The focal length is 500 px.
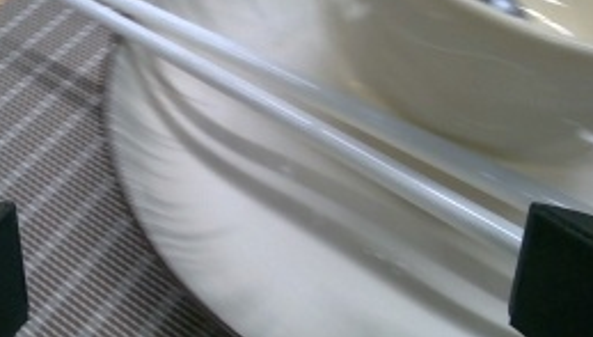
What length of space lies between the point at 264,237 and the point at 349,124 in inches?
1.91

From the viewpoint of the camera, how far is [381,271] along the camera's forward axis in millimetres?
138

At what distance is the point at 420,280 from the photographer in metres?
0.139

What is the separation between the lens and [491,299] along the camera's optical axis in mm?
138

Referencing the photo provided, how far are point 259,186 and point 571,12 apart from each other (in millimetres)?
113

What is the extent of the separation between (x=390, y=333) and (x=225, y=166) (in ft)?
0.210

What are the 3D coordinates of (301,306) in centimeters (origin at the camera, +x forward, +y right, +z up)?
(12.6, 0.1, -3.5)

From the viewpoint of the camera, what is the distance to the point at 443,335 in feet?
0.426

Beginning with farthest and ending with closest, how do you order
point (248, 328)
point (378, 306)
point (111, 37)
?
point (111, 37) → point (378, 306) → point (248, 328)

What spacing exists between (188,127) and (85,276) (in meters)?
0.053

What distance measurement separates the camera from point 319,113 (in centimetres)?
16.4

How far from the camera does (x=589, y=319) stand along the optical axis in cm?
7.8

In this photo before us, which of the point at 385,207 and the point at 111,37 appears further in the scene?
the point at 111,37

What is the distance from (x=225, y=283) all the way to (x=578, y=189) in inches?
4.41

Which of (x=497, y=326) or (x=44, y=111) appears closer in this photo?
(x=497, y=326)

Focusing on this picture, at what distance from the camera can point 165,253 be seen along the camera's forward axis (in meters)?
0.106

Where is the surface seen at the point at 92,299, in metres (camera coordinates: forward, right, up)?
(0.127, -0.055, -0.035)

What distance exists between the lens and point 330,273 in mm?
135

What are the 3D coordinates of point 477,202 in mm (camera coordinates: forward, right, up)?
(155, 52, -10)

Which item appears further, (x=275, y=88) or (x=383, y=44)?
(x=275, y=88)

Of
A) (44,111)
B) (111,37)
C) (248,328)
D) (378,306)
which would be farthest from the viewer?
(111,37)

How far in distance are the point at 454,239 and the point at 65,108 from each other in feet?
0.424

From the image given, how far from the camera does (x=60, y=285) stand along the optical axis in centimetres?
12.8
